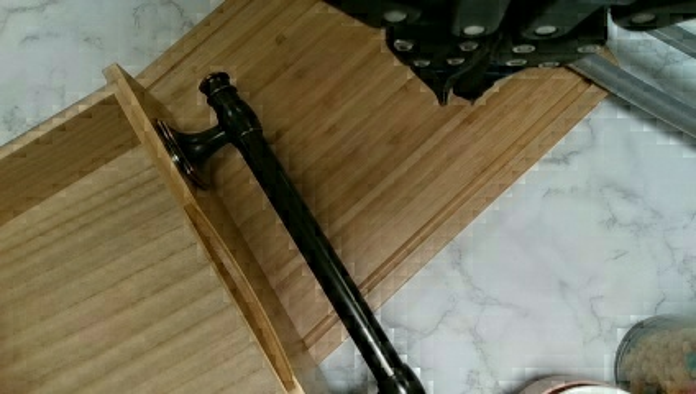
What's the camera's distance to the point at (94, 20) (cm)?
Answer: About 47.6 cm from the camera.
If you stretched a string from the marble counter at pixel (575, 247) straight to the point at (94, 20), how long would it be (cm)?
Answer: approx 48.3 cm
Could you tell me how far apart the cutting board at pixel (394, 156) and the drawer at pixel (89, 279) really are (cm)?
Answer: It's about 28.0 cm.
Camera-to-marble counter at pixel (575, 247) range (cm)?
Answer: Maybe 43.8 cm.
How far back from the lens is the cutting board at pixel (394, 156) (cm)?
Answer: 44.3 cm, roughly.
